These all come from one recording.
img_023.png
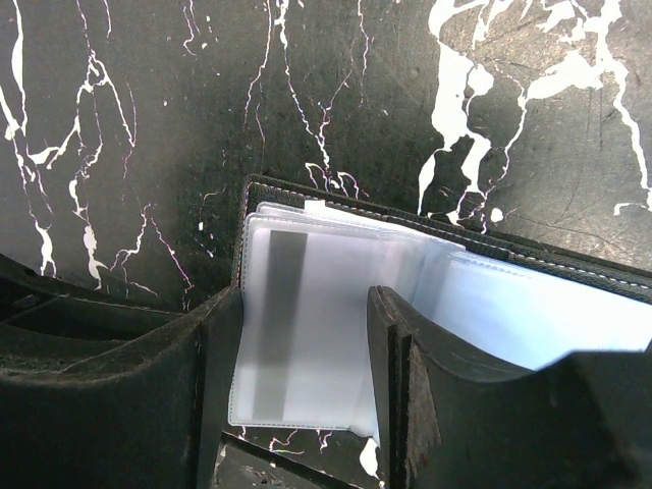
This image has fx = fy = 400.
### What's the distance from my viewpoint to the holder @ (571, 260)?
13 cm

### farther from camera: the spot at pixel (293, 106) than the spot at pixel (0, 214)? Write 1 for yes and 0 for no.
0

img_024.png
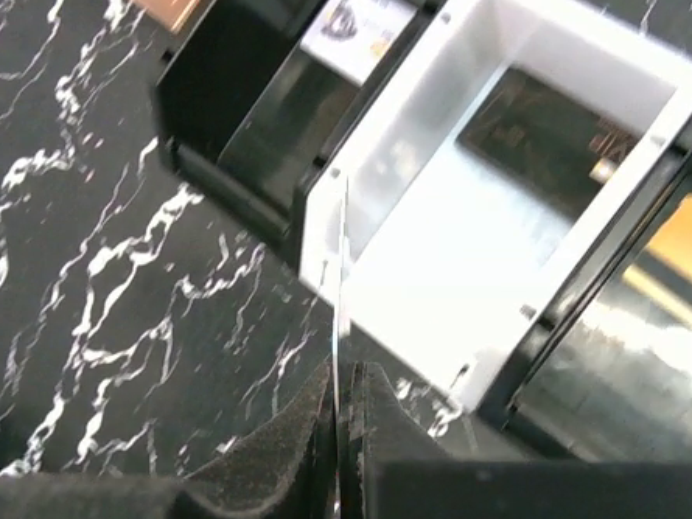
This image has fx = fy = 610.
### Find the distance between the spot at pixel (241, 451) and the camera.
9 cm

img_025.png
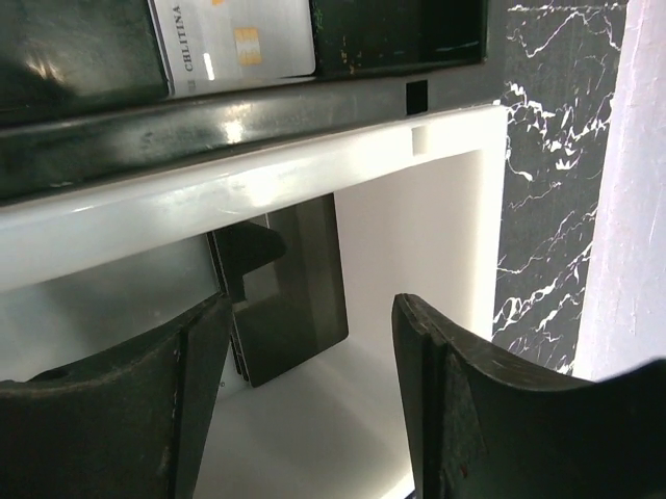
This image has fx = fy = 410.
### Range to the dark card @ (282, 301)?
17 cm

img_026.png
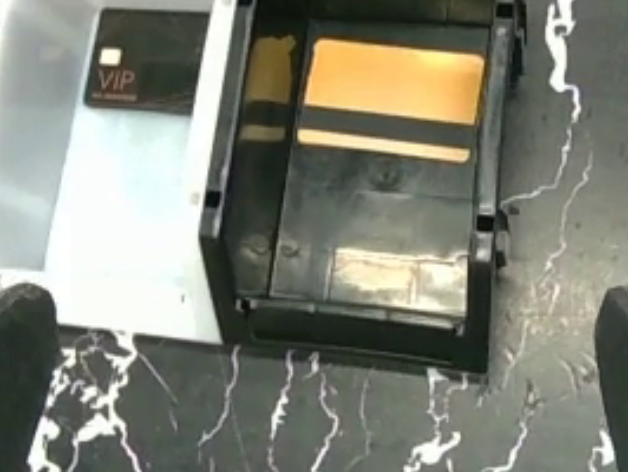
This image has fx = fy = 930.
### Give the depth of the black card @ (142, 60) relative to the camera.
49 cm

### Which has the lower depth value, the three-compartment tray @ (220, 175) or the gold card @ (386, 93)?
the three-compartment tray

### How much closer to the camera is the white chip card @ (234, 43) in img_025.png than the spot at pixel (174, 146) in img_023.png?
4 cm

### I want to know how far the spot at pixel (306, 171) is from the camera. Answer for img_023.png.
15 cm

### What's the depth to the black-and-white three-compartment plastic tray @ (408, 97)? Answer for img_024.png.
30 cm

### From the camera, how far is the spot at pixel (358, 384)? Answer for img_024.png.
12 cm

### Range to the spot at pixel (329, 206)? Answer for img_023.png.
15 cm

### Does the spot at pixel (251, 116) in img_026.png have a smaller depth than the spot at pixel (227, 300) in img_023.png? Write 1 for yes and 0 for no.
0

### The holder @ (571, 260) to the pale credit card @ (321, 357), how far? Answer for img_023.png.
10 cm

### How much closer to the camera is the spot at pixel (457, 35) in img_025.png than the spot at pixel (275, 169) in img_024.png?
29 cm

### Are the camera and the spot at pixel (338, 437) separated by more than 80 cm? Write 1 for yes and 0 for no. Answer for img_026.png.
0

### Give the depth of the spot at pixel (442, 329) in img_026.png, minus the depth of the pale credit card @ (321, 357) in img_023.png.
22 cm

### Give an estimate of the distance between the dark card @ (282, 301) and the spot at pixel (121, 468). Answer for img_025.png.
11 cm

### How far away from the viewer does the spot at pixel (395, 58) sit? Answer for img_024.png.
30 cm

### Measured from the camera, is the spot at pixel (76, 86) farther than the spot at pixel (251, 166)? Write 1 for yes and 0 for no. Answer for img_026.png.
1

